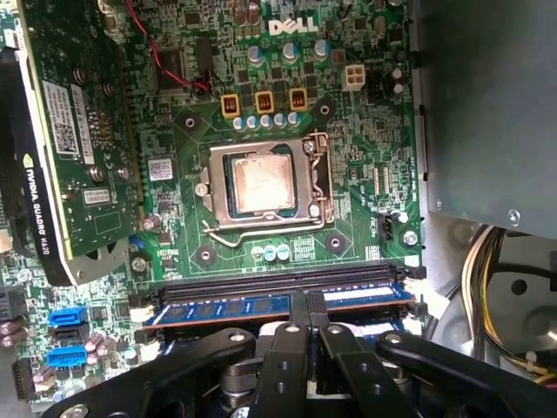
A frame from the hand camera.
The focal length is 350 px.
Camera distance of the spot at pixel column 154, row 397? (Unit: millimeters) It's roughly 83 millimeters from the lens.
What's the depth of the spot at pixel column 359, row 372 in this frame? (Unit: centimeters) It's 9.0 centimeters away.
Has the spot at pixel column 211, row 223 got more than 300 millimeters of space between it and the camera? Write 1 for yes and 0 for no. 0
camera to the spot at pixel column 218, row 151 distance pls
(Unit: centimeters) Looks like 18.9 centimeters.
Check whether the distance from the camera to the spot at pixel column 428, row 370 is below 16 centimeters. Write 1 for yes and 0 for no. 1
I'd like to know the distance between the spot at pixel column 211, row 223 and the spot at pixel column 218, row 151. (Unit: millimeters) About 41 millimeters, straight-line.
